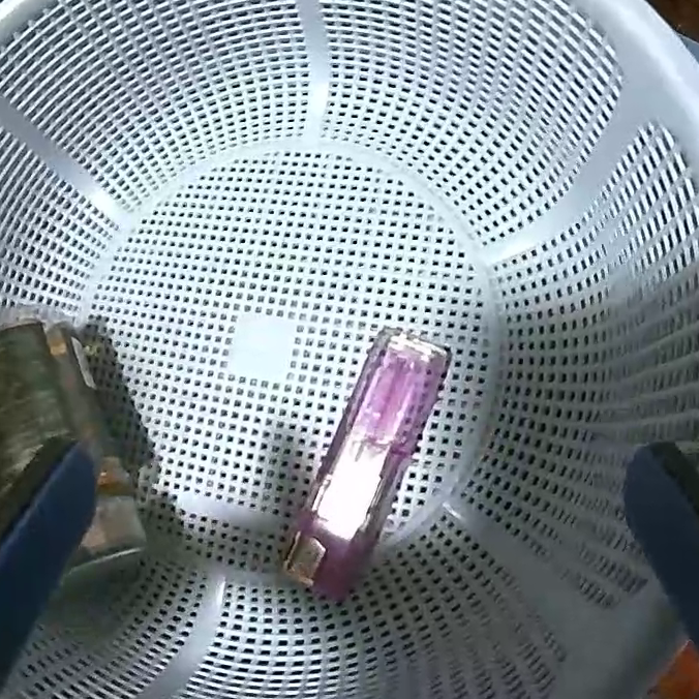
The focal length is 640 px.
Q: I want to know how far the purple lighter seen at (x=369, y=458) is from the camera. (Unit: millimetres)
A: 169mm.
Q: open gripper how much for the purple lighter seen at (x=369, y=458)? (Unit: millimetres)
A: 22mm.
